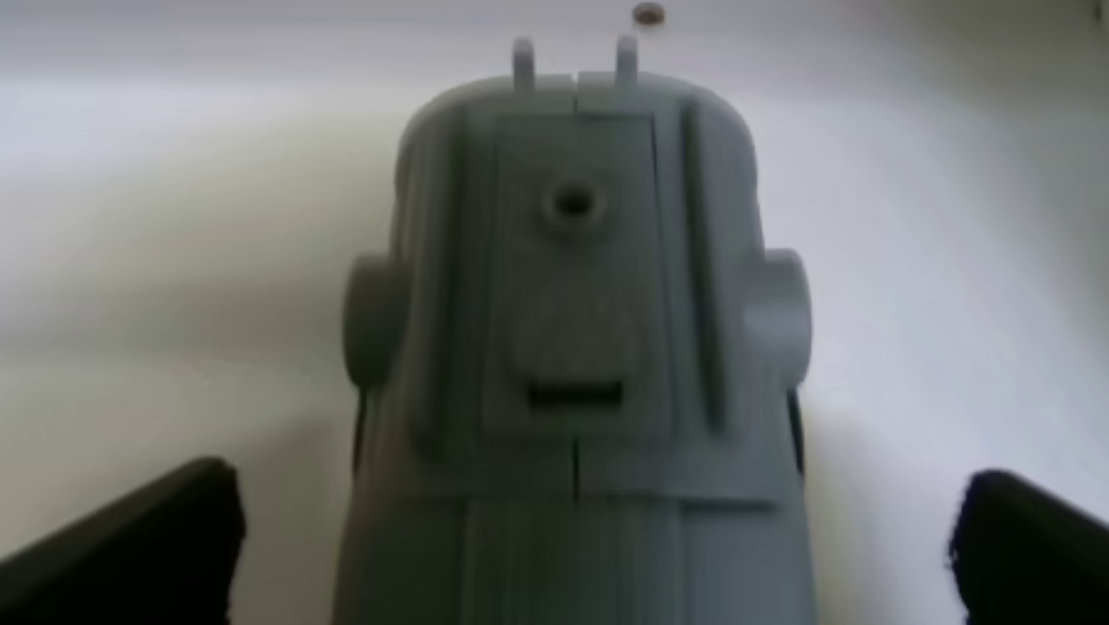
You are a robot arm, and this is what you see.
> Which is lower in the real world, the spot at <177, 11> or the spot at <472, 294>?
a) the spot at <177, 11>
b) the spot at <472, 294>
a
